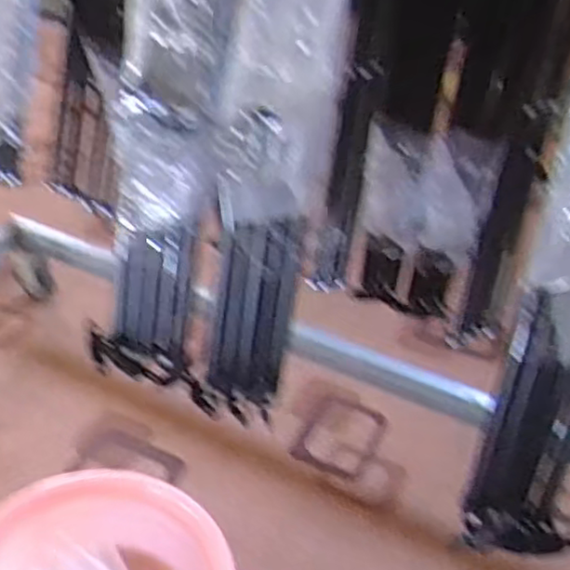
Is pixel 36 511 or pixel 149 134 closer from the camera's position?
pixel 149 134

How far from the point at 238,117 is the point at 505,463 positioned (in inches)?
8.93

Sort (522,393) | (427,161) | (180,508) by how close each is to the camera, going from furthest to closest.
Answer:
(180,508), (427,161), (522,393)

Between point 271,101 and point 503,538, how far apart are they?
10.03 inches

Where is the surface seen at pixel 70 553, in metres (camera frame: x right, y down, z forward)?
(-0.306, 0.380, 0.891)

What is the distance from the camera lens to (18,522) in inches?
34.96

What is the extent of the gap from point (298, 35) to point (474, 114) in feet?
0.801

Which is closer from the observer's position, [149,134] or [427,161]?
[149,134]

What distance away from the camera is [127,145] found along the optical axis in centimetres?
40.8

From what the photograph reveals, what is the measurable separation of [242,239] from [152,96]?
93 millimetres

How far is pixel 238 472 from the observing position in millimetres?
1120

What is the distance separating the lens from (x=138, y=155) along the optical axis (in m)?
0.408

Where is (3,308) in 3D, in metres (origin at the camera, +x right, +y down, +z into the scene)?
(-0.614, 0.051, 1.431)

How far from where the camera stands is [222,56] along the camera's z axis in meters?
0.382

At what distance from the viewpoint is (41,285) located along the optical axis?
4.635ft

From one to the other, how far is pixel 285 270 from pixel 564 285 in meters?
0.155

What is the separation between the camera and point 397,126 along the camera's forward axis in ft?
1.987

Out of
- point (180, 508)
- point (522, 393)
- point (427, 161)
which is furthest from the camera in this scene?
point (180, 508)

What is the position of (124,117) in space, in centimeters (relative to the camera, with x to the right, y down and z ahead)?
(-9.4, -9.5, 40.4)

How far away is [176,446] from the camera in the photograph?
3.748 ft

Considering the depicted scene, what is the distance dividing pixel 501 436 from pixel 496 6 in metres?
0.335

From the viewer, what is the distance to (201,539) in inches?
34.06

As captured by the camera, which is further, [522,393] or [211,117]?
[211,117]
